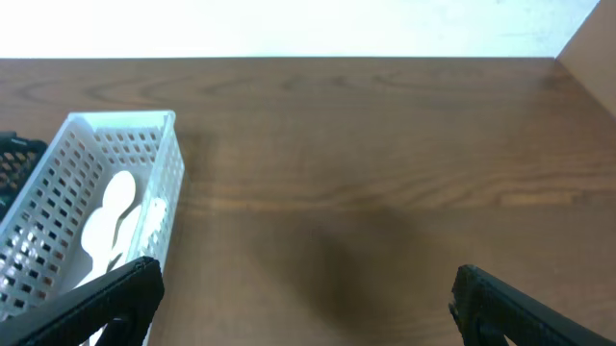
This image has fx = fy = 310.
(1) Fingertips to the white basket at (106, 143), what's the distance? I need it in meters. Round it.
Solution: 0.39m
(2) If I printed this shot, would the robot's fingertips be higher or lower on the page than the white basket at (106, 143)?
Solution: lower
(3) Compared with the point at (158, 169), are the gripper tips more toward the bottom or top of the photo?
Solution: bottom
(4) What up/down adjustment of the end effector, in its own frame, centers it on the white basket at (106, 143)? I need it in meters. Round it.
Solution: 0.06m down
